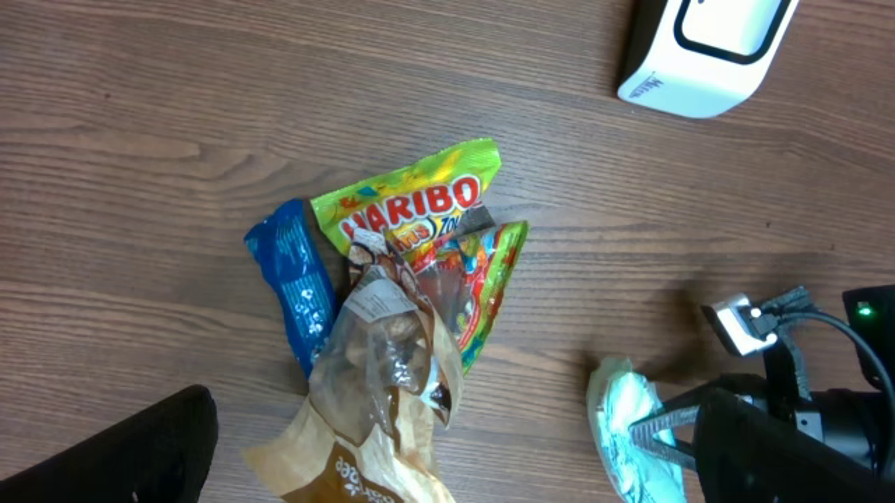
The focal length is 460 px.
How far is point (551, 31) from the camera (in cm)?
36.6
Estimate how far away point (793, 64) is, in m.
0.39
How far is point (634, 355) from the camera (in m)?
0.39
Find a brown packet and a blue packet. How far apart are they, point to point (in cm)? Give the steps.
Brown packet: pixel (353, 453), depth ≈ 27.4 cm
Blue packet: pixel (277, 238), depth ≈ 30.4 cm
Difference across the image ≈ 14.3 cm
Depth difference = 30.4 - 27.4 = 3.0 cm
Total distance = √(difference across the image² + depth difference²) = √(14.3² + 3.0²) = 14.6 cm
